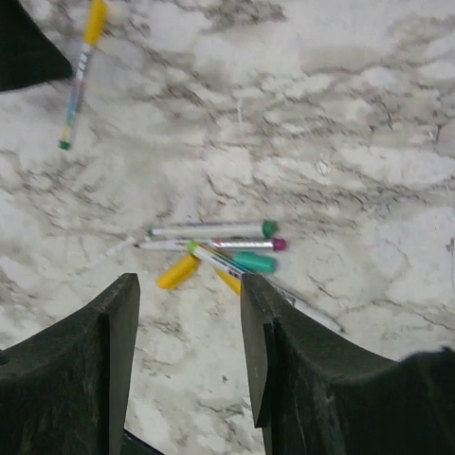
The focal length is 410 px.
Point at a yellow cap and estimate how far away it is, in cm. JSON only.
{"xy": [90, 28], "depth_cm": 37.4}
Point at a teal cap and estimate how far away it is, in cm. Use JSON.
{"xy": [258, 263], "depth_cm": 31.2}
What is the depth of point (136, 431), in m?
0.373
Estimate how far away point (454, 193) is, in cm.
26.4
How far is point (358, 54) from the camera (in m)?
0.287
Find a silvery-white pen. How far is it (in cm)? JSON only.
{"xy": [275, 244], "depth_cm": 30.7}
